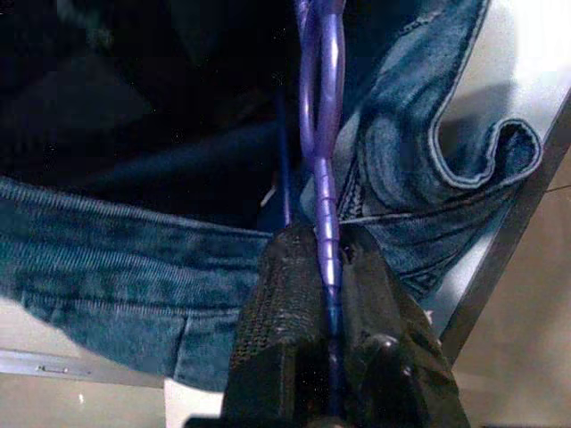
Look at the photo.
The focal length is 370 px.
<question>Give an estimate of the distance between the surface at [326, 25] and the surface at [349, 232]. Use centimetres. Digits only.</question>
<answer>4.7</answer>
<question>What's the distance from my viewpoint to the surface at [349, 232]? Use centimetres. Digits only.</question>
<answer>8.5</answer>
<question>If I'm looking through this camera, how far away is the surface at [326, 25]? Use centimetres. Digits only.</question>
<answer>7.9</answer>
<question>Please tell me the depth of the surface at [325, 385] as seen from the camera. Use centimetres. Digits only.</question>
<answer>6.5</answer>
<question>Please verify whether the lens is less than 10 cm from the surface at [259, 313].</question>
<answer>yes</answer>
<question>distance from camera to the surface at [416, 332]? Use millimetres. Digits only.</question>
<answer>63</answer>
